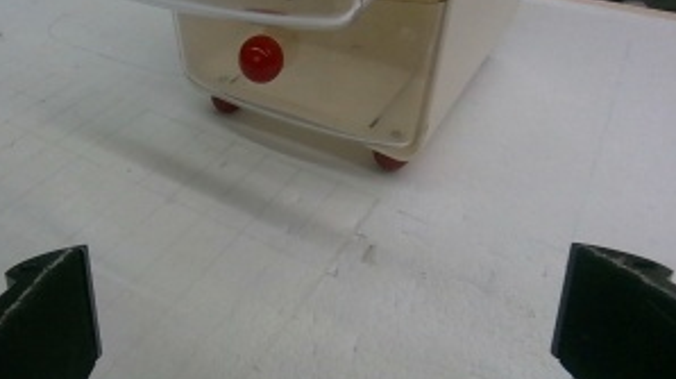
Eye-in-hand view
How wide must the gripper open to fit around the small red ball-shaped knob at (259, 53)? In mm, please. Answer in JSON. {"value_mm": 16}
